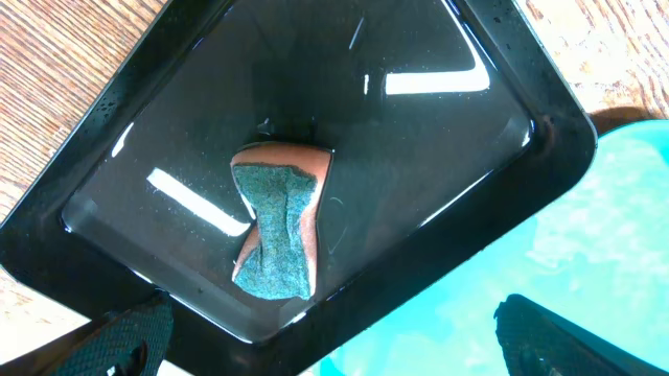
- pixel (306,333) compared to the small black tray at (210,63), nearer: The small black tray at (210,63)
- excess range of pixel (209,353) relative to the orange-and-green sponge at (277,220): 5 cm
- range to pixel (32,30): 17 cm
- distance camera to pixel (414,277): 20 cm
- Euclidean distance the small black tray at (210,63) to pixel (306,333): 19 cm
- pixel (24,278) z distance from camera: 17 cm
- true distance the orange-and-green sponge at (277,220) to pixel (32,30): 15 cm
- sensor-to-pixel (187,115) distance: 19 cm
